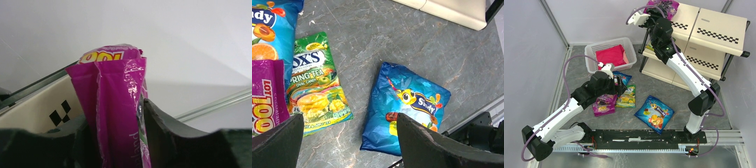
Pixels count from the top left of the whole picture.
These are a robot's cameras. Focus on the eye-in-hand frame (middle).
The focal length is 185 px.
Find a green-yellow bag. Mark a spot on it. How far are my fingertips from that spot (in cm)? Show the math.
Where the fingertips would meet: at (349, 117), depth: about 14.9 cm
Green-yellow bag: at (317, 86), depth: about 31.3 cm
Forward = object depth - fingertip depth = 31.3 - 14.9 = 16.4 cm
Right of the fingertips: about -5.7 cm
Down from the fingertips: about -3.3 cm
Straight-line distance = sqrt(forward^2 + right^2 + down^2) = sqrt(16.4^2 + (-5.7)^2 + (-3.3)^2) = 17.7 cm
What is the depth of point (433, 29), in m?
0.469
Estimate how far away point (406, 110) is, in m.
0.370
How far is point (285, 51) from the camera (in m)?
0.277
